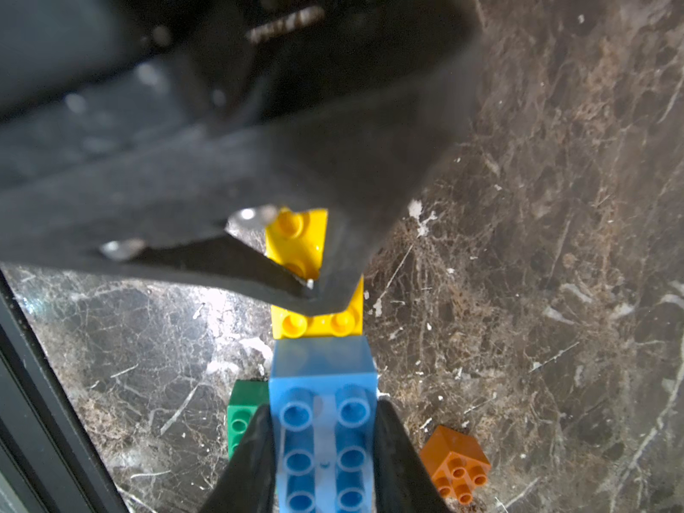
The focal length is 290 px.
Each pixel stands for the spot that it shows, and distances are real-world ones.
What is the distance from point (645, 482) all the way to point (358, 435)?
298mm

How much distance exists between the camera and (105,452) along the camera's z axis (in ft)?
0.580

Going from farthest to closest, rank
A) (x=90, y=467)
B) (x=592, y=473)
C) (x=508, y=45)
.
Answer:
1. (x=592, y=473)
2. (x=90, y=467)
3. (x=508, y=45)

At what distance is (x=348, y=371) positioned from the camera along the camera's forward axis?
0.088 metres

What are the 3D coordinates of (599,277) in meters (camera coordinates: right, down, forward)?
(0.150, 0.011, 0.179)

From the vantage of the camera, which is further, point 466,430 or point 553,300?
point 466,430

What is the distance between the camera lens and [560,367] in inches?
7.72

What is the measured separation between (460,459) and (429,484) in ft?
0.485

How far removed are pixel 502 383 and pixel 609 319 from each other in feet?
0.240

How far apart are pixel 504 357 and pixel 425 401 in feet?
0.184

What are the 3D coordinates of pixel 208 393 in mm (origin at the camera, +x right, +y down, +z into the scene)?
(-83, 79, 172)

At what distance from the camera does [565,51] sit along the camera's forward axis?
0.461ft

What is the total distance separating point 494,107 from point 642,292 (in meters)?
0.145

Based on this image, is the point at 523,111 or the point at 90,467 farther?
the point at 90,467

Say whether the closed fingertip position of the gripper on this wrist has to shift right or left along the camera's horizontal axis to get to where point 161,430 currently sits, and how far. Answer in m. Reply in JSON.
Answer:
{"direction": "left", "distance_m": 0.110}

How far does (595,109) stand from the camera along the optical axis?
5.90 inches

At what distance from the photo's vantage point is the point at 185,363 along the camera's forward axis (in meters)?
0.164

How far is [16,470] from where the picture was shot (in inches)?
6.70

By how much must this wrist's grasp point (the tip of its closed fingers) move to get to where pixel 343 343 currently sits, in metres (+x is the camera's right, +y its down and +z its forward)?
(0.006, -0.023, 0.002)

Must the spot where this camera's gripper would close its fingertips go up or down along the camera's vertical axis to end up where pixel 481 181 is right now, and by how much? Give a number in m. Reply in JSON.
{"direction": "up", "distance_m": 0.087}

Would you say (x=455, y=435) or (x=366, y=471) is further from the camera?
(x=455, y=435)

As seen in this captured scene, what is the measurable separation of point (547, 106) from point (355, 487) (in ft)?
0.575

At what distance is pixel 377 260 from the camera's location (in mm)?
159

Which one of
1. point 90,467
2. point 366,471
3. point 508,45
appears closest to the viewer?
point 366,471

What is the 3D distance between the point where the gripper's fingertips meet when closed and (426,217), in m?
0.105

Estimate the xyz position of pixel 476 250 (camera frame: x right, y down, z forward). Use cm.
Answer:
(7.3, -0.3, 16.5)

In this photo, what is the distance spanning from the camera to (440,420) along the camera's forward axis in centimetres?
19.9
